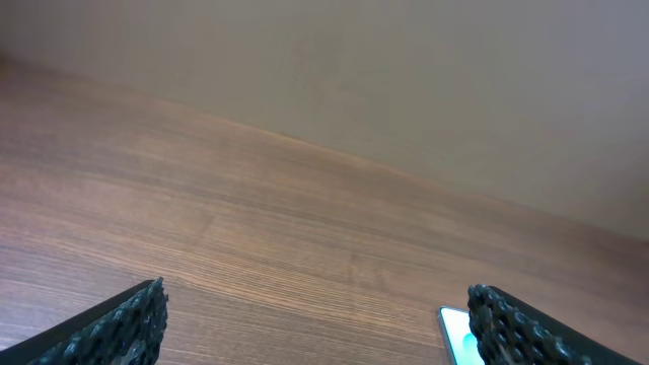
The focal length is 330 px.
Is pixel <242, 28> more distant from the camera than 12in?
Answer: yes
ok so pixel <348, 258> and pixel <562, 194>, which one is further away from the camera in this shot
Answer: pixel <562, 194>
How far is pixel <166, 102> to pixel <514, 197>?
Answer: 28.0in
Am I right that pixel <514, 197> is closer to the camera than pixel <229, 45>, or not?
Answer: no
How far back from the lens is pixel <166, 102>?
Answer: 23.4in
